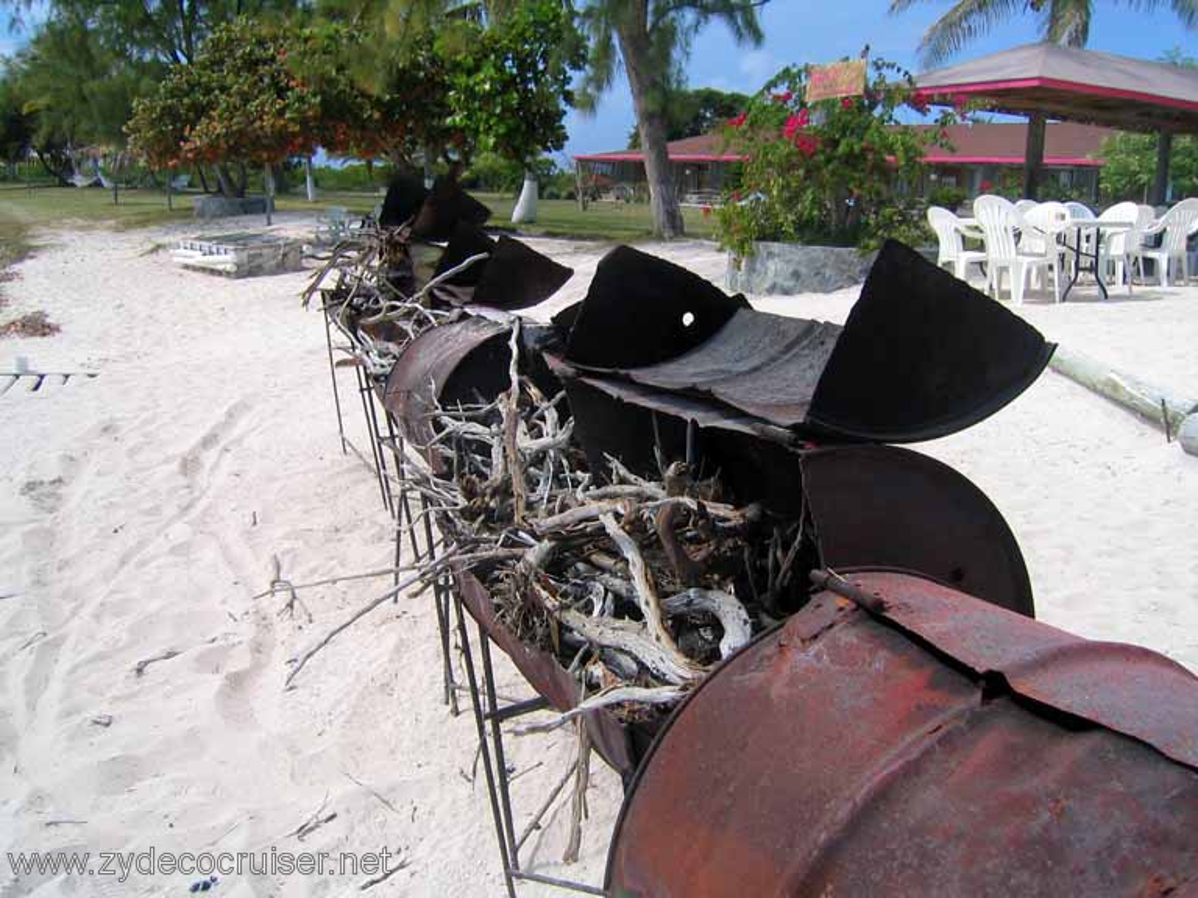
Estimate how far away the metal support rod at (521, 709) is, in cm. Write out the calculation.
Edges: (486, 717), (547, 700)
True size ~ 18.5 cm
Size in the image = sqrt((547 - 486)**2 + (717 - 700)**2) = 63 px
Focal length ~ 950 px
Distance = focal length * true size / size in the image = 950 * 18.5 / 63 = 279.0 cm
